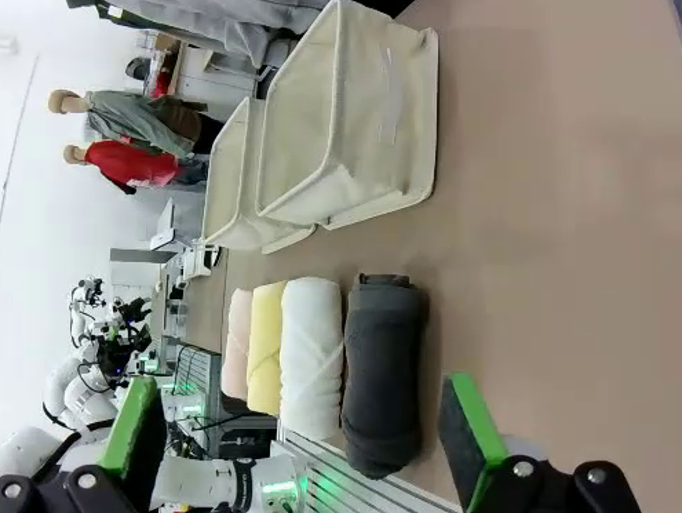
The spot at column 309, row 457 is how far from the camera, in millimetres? 1066 mm
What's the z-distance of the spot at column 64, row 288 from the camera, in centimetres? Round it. 491 cm
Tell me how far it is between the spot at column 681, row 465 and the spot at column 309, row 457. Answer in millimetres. 922 mm
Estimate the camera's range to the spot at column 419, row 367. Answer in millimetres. 527 mm
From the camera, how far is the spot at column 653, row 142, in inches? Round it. 12 in
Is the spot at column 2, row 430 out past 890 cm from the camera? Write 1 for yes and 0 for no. 0
